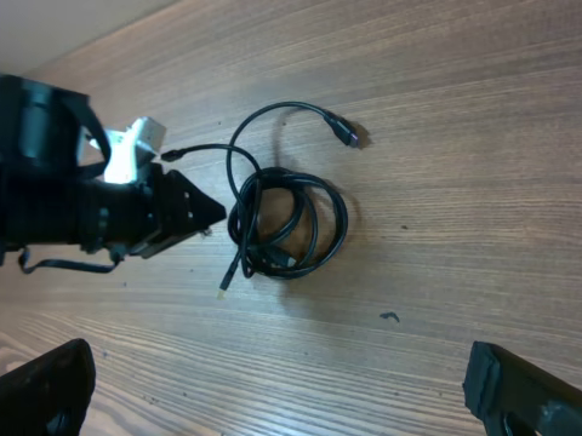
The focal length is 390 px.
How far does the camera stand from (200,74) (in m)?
0.56

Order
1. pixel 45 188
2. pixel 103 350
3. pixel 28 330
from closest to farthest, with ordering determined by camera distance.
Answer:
pixel 45 188
pixel 103 350
pixel 28 330

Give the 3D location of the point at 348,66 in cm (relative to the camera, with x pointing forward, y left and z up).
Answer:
(43.5, -6.4, 16.9)

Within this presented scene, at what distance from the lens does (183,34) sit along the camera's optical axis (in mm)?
592

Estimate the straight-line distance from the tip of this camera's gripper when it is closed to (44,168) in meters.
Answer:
0.26

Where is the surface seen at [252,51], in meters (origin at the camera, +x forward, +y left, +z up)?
(0.513, 0.050, 0.219)

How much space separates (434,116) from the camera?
0.38 m

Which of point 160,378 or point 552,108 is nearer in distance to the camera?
point 552,108

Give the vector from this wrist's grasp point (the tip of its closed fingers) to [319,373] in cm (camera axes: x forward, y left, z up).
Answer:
(30.2, -3.0, -12.3)

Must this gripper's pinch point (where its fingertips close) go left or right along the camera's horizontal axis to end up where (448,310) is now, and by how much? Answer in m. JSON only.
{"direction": "right", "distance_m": 0.139}

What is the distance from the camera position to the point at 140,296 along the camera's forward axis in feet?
1.80

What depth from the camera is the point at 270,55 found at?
49.6 cm

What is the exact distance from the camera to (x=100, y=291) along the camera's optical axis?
59.8 centimetres

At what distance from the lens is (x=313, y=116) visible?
1.473 ft

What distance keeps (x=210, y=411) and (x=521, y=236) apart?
14.92 inches

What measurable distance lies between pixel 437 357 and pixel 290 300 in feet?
0.51

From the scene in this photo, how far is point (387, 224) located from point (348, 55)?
0.20 m

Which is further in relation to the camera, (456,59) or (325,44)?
(325,44)

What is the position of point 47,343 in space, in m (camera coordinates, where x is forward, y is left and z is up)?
(0.650, 0.408, -0.211)

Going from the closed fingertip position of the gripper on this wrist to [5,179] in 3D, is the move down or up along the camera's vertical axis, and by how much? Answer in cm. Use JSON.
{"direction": "up", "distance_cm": 6.1}

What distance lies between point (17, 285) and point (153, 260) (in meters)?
0.38

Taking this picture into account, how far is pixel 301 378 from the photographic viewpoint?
0.41 meters

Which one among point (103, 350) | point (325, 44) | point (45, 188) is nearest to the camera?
point (45, 188)

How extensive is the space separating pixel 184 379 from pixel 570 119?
48.6 cm

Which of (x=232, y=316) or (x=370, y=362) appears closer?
(x=370, y=362)

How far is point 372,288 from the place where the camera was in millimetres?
382

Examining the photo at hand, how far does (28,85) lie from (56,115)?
2.5cm
